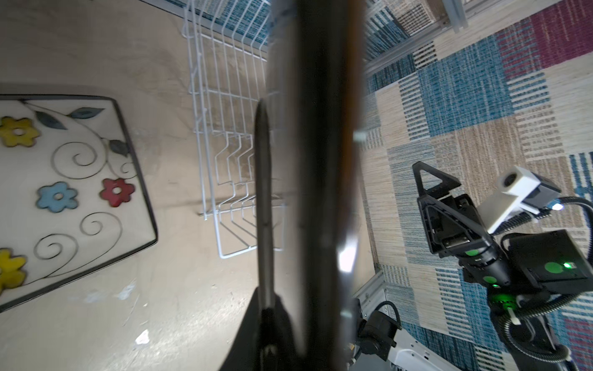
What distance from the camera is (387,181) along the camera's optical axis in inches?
32.38

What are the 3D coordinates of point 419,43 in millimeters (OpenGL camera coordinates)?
(401, 438, -696)

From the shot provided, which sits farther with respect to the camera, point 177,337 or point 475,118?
point 475,118

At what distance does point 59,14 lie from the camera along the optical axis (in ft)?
0.905

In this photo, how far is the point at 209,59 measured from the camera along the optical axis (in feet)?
1.438

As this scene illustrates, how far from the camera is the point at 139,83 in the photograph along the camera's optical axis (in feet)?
1.108

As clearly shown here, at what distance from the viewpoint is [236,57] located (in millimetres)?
490

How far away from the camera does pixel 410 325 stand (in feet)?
2.703

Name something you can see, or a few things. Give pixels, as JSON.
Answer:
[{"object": "held plate", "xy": [316, 160]}]

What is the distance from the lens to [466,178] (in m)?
0.660

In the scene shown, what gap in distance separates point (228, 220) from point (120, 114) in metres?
0.242

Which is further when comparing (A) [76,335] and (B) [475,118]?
(B) [475,118]

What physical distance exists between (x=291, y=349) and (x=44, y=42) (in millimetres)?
459

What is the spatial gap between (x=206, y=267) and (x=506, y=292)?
0.486 meters

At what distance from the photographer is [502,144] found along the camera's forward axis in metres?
0.601

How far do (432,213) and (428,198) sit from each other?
2.8 centimetres

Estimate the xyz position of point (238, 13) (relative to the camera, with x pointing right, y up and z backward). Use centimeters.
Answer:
(-13.5, 37.5, -47.0)

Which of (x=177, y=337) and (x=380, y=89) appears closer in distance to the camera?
(x=177, y=337)
